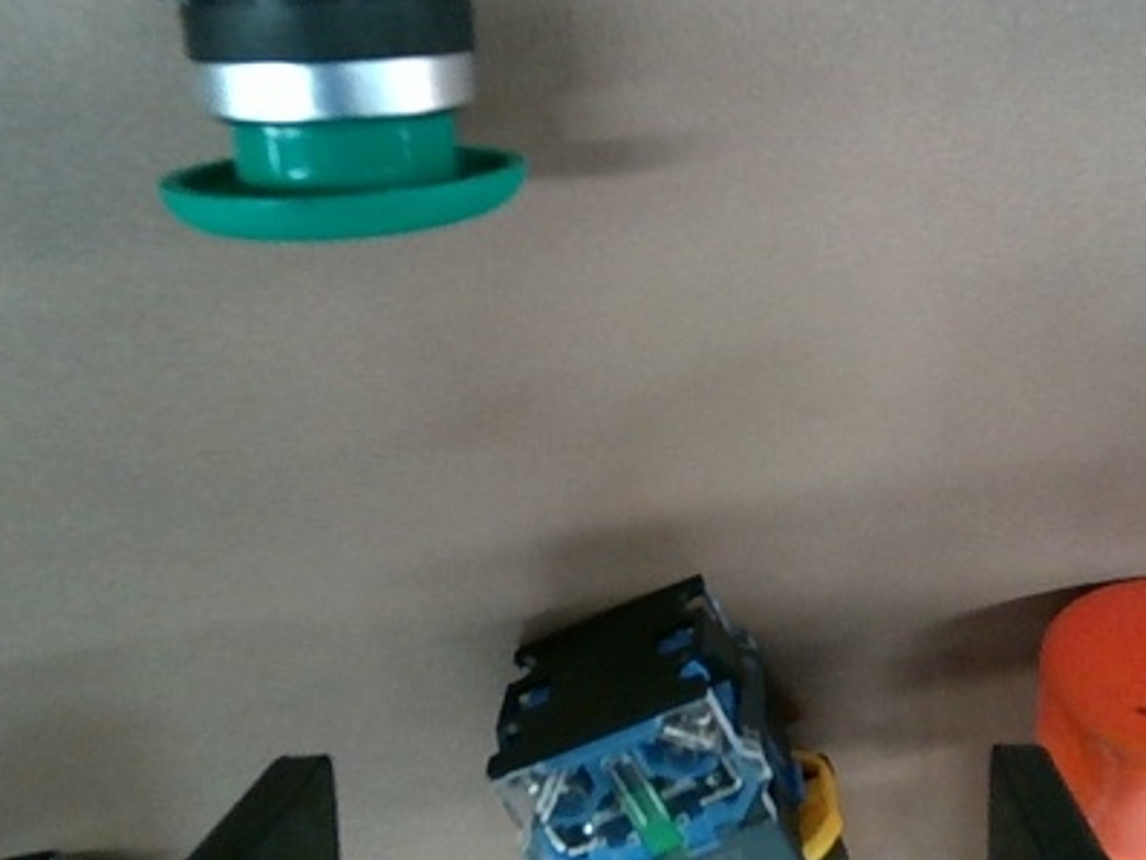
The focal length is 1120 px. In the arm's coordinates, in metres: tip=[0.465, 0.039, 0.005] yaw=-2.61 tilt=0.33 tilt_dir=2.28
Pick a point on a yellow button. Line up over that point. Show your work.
Yellow button: at (674, 803)
Where the gripper would land: (669, 776)
Error right in the picture ≈ 0.001 m
Error up in the picture ≈ 0.005 m, ignoring height (the point only appears below the landing spot because of the viewpoint)
Picture right, in the arm's axes = (cos(yaw), sin(yaw)) = (cos(-2.61), sin(-2.61)) = (-0.862, -0.507)
Picture up, in the arm's axes = (-sin(yaw), cos(yaw)) = (0.507, -0.862)
Move = error right × picture right + error up × picture up = 0.001 × (-0.862, -0.507) + 0.005 × (0.507, -0.862) = (0.002, -0.005) m
Goal = tip + move = (0.465, 0.039) + (0.002, -0.005) = (0.467, 0.034) m
Distance to move = √(0.002² + (-0.005)²) = 0.005 m
Lined up before the move (within 0.02 m)? 0.005 < 0.02, so yes
